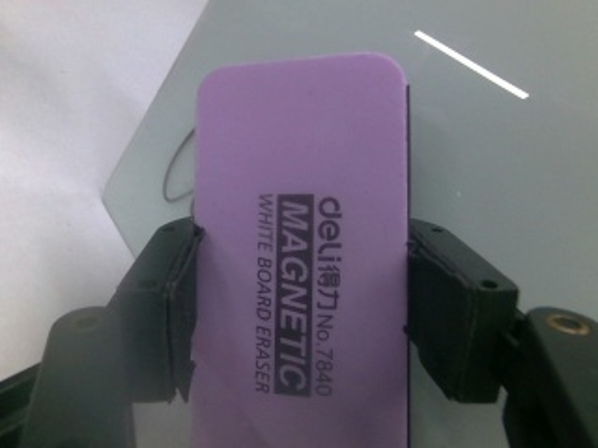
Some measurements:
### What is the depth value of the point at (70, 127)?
Estimated at 8.6 inches.

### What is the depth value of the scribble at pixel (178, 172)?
Estimated at 6.4 inches.

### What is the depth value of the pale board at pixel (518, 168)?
Estimated at 4.0 inches.

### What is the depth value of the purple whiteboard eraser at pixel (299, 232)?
Estimated at 3.2 inches.

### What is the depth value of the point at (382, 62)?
Estimated at 3.3 inches.

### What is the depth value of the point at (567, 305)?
Estimated at 3.8 inches.

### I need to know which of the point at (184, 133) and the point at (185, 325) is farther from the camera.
My answer is the point at (184, 133).

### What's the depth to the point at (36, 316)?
About 5.6 inches.

